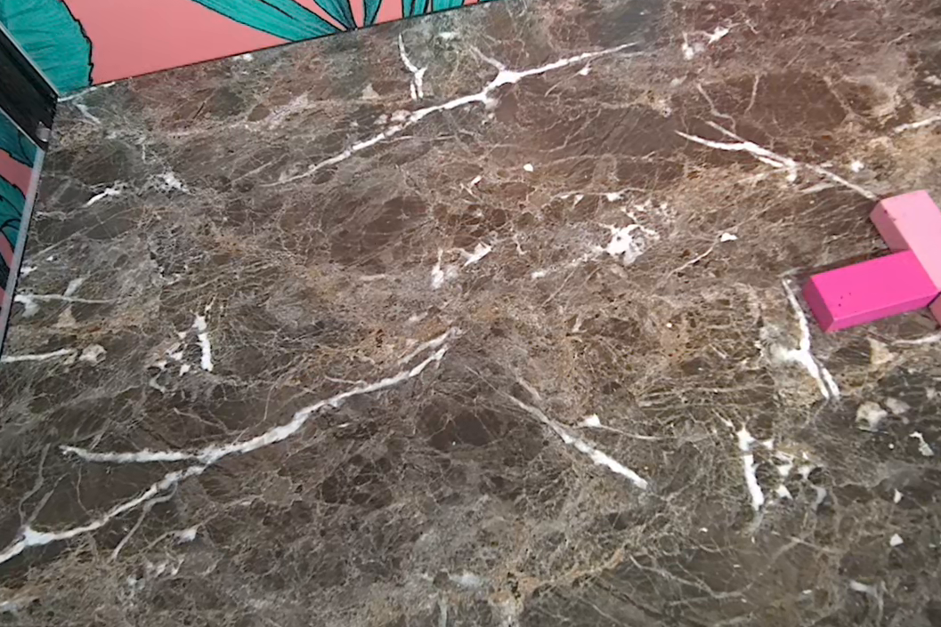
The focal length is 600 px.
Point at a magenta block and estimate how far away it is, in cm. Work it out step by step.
Pixel: (878, 288)
Endpoints: (810, 306), (927, 275)
Size in the image = √((927 − 810)² + (306 − 275)²) = 121 px
Actual size ≈ 6.5 cm
Distance = focal length × actual size / size in the image = 600 × 6.5 / 121 = 32.2 cm
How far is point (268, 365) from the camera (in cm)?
35.6
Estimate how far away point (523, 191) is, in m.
0.40
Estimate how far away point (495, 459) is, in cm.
31.9
